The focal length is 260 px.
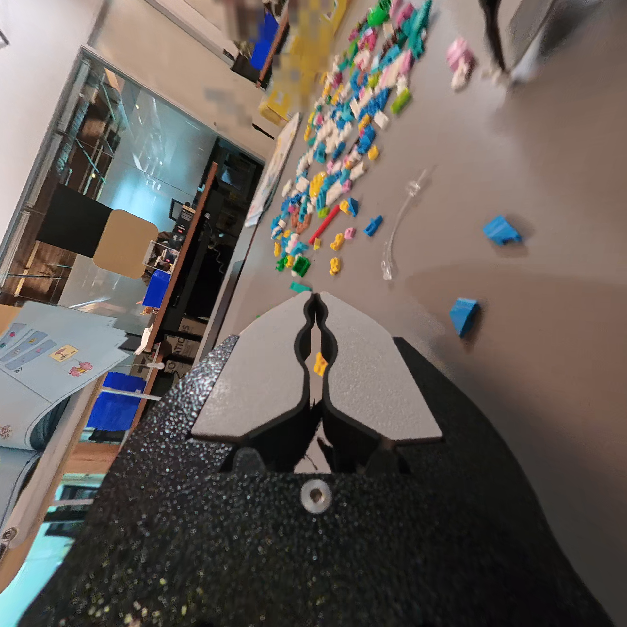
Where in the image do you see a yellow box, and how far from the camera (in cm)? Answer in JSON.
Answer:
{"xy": [278, 105], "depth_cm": 51.2}

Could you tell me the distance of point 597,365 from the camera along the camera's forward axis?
0.074 m

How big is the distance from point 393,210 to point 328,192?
0.109 meters

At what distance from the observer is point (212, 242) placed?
1.681 meters

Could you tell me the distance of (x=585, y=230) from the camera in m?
0.085

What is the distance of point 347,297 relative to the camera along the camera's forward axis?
0.615 ft

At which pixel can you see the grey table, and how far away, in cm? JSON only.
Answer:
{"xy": [508, 407], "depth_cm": 8.8}

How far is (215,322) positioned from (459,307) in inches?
21.67

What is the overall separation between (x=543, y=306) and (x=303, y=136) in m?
0.479

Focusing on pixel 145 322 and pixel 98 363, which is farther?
pixel 145 322

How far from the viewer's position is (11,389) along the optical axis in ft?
1.062

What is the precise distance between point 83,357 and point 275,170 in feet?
1.467

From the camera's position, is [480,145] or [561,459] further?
[480,145]

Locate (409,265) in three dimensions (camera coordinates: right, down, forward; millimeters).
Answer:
(54, -26, 146)

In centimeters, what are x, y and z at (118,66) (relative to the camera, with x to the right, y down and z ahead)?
(-222.1, -280.9, 299.5)

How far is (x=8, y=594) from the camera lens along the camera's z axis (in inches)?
110.54

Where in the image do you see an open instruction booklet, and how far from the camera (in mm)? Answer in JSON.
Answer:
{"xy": [51, 356], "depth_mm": 363}

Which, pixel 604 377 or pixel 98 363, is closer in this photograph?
pixel 604 377

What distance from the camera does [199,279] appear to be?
1.695 meters

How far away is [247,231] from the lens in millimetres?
611
